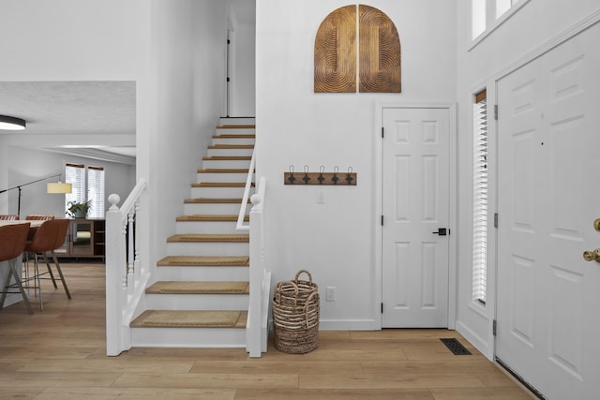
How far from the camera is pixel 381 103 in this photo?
132 inches

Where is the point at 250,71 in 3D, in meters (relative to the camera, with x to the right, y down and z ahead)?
(-0.95, -2.48, 7.45)

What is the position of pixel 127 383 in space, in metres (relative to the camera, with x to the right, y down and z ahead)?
(-1.09, 1.15, 2.42)

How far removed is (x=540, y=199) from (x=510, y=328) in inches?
35.8

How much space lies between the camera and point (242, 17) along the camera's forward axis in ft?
23.1

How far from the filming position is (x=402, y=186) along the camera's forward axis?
334 cm

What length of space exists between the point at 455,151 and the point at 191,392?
2.73 metres

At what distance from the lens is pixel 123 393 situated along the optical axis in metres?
2.30

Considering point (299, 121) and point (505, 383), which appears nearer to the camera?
point (505, 383)

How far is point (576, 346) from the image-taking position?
6.45ft

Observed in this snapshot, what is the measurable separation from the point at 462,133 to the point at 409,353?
6.02 feet

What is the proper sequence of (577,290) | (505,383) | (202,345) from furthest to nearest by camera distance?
(202,345), (505,383), (577,290)

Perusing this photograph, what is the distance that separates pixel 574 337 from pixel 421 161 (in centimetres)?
175

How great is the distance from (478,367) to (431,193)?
1.40 metres

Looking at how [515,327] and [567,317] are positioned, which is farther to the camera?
[515,327]

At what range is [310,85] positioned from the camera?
3.39 meters

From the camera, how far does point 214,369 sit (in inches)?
103

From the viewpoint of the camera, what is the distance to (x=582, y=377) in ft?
6.30

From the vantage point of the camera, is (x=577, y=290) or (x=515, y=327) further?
(x=515, y=327)

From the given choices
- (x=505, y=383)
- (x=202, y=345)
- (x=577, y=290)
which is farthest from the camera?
(x=202, y=345)

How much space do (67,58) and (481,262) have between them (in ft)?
12.5

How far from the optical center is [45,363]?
2.71m

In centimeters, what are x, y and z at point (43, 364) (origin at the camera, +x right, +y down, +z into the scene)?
(-179, 115, 269)
